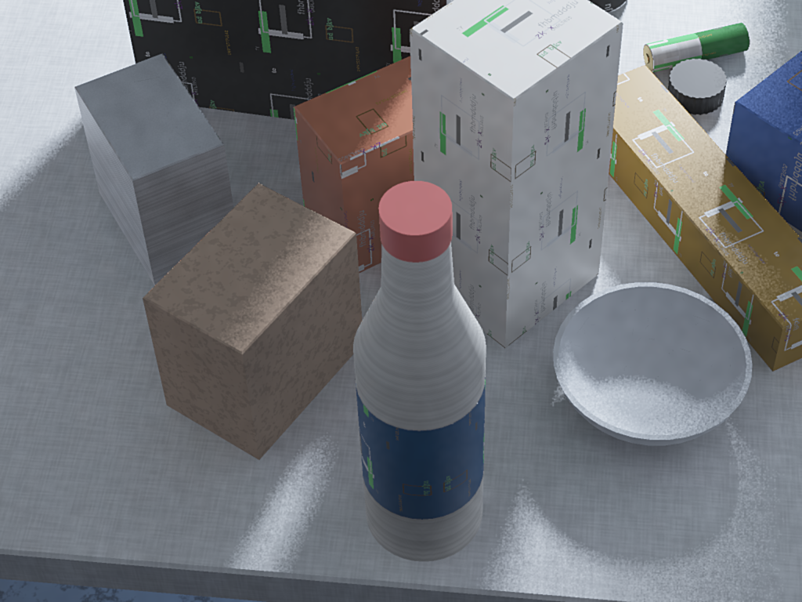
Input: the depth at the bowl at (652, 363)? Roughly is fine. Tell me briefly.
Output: The camera is 93 centimeters from the bowl at (652, 363).
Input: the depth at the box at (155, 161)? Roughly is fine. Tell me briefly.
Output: The camera is 92 centimeters from the box at (155, 161).
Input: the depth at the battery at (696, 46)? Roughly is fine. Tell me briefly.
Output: The camera is 107 centimeters from the battery at (696, 46).
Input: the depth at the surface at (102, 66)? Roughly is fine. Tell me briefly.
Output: The camera is 110 centimeters from the surface at (102, 66).
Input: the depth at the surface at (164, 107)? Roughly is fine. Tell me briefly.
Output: The camera is 94 centimeters from the surface at (164, 107).
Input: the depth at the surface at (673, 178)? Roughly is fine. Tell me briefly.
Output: The camera is 97 centimeters from the surface at (673, 178).
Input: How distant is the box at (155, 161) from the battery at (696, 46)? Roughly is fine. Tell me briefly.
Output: Estimated: 36 centimeters.
